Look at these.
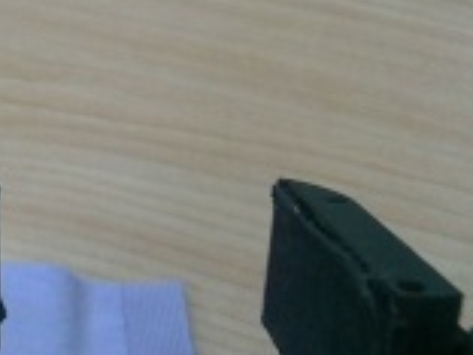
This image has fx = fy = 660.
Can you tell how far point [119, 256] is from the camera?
It's 18.8 centimeters away.
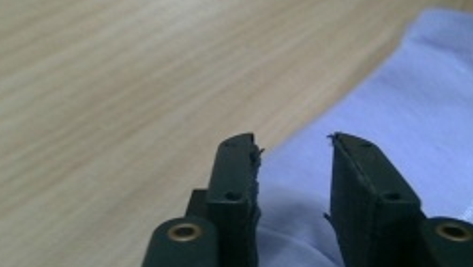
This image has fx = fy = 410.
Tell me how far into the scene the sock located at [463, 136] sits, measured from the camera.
It's 15.8 centimeters away.
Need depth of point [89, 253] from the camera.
Estimated at 13.2 centimeters.
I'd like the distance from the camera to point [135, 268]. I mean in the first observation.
18.5 centimeters, roughly.
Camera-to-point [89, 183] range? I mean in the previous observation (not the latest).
Point [89, 183] sits about 20.4 centimeters away.
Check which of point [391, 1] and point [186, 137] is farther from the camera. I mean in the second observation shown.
Point [391, 1] is more distant.
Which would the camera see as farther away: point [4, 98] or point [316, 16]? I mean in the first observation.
My answer is point [316, 16].
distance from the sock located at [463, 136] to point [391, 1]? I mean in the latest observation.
Roughly 8.0 centimeters.
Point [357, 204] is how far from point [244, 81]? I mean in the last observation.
About 9.8 centimeters.
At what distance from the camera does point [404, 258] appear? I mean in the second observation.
Close to 7.5 centimeters.
